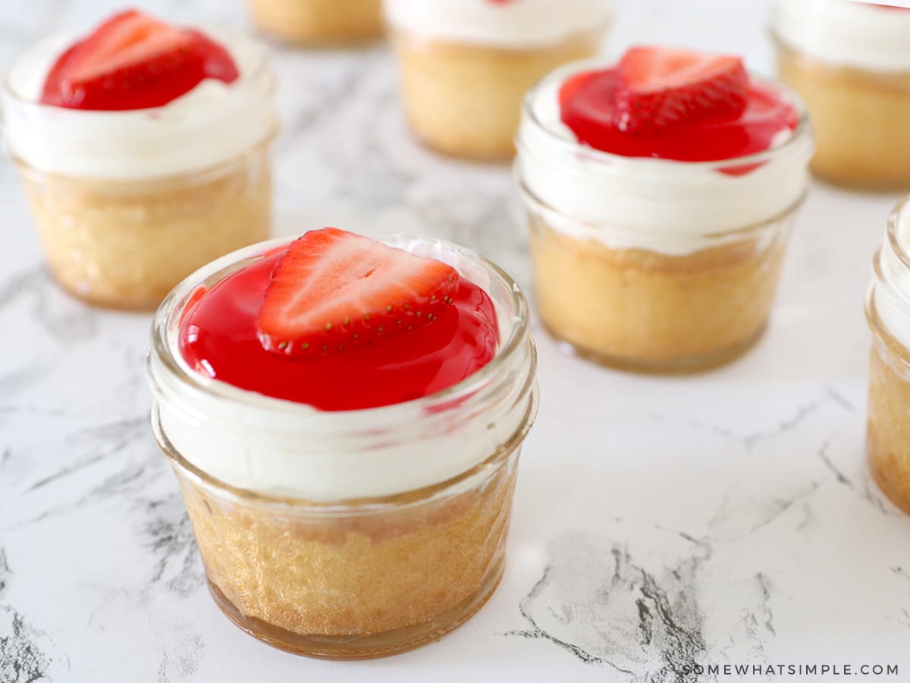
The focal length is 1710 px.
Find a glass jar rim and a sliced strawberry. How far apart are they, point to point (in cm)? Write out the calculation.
Glass jar rim: at (346, 429), depth ≈ 29.8 cm
Sliced strawberry: at (349, 293), depth ≈ 31.6 cm
Offset in the image plane ≈ 2.4 cm
Depth offset = 31.6 - 29.8 = 1.8 cm
Straight-line distance = sqrt(offset in the image plane^2 + depth offset^2) = sqrt(2.4^2 + 1.8^2) = 3.0 cm
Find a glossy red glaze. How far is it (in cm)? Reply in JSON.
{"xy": [335, 372], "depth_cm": 30.7}
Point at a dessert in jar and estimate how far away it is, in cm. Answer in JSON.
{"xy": [346, 432], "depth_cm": 29.8}
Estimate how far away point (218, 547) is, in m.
0.33
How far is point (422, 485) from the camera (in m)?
0.31
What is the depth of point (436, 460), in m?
0.31
